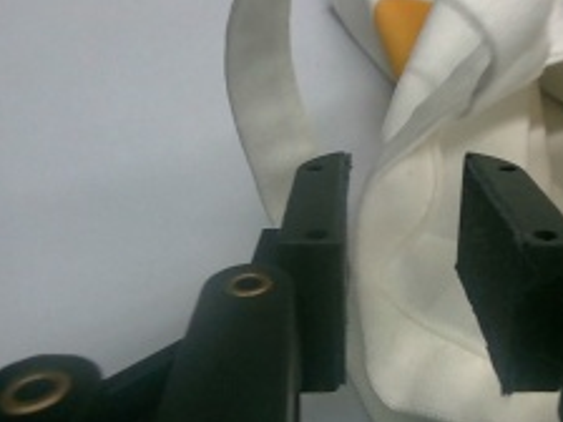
Which one is less deep in the scene, the spot at column 202, row 189 or the spot at column 378, row 86? the spot at column 202, row 189
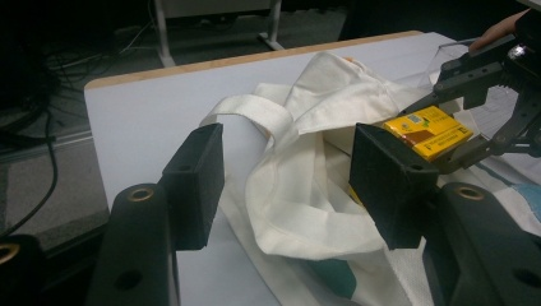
Which one is less deep in the scene, the spot at column 384, row 157 or the spot at column 294, row 264? the spot at column 384, row 157
